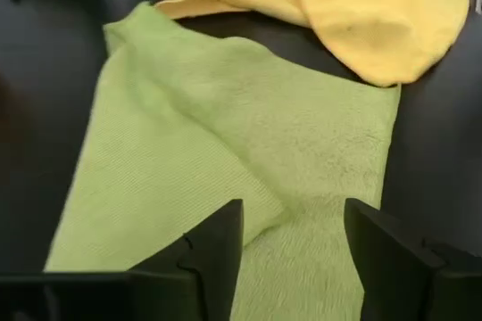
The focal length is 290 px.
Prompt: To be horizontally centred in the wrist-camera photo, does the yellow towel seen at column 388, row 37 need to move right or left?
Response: left

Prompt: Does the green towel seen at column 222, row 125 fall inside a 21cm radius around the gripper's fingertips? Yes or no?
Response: yes

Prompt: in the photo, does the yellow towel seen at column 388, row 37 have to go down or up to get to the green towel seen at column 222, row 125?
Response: down

